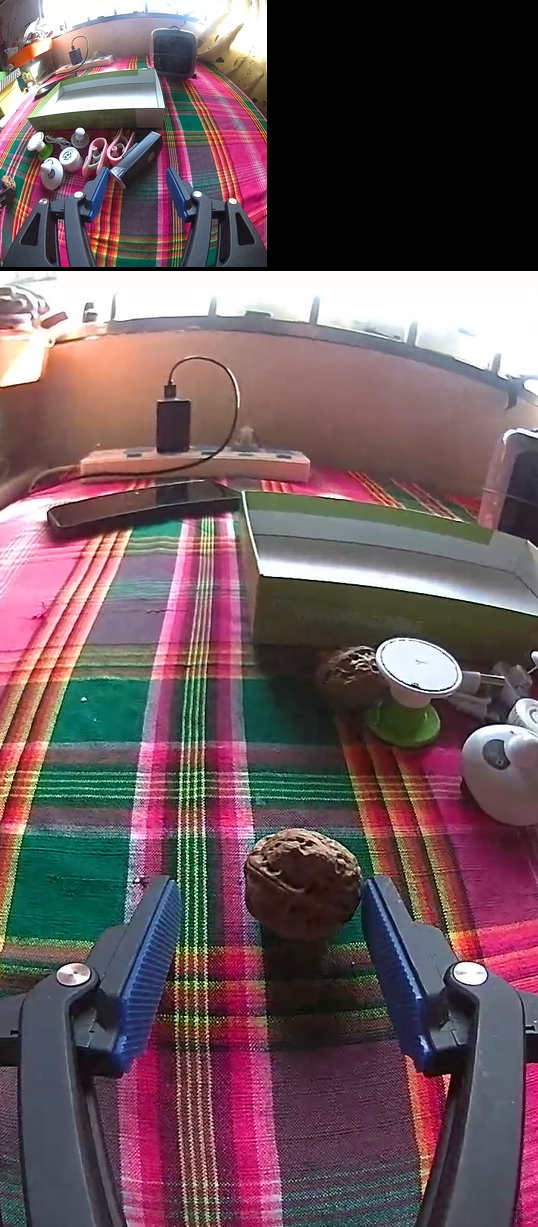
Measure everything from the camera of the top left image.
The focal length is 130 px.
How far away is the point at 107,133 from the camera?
0.596 feet

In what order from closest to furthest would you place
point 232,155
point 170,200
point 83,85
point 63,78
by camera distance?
1. point 170,200
2. point 232,155
3. point 83,85
4. point 63,78

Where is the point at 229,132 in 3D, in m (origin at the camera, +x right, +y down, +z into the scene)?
(0.158, -0.004, 0.164)

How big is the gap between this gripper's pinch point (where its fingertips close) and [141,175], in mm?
10

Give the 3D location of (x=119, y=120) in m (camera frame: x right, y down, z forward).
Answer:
(-0.019, -0.018, 0.171)

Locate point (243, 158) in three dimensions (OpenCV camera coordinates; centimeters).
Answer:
(15.9, 3.4, 13.0)

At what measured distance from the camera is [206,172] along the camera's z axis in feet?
0.42

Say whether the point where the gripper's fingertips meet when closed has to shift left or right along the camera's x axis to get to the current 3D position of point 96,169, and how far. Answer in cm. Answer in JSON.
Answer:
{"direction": "left", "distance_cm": 4.7}

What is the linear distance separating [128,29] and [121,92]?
1.398 ft

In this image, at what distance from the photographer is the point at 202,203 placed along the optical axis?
2.39 inches

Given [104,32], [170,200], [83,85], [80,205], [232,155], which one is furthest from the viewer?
[104,32]

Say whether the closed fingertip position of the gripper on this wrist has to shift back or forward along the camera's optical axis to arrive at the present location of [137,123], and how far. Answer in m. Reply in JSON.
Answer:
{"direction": "forward", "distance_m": 0.046}

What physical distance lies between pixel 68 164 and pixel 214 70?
1.800 feet

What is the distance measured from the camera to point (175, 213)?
102 mm

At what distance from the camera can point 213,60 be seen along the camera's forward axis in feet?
1.34

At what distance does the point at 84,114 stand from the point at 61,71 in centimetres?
43.1

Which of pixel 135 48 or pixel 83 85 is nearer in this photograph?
pixel 83 85

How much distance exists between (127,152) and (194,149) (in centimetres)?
8.8

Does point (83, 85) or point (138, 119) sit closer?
point (138, 119)

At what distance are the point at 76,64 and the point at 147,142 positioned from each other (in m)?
0.49

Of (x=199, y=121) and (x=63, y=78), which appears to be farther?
(x=63, y=78)

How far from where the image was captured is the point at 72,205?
0.06m

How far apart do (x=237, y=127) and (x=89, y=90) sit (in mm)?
321

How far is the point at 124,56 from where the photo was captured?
513 millimetres

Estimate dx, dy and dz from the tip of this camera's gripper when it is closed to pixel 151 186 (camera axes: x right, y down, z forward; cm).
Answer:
(1.5, 1.5, -0.2)

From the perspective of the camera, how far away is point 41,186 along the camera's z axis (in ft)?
0.42

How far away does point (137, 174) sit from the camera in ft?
0.41
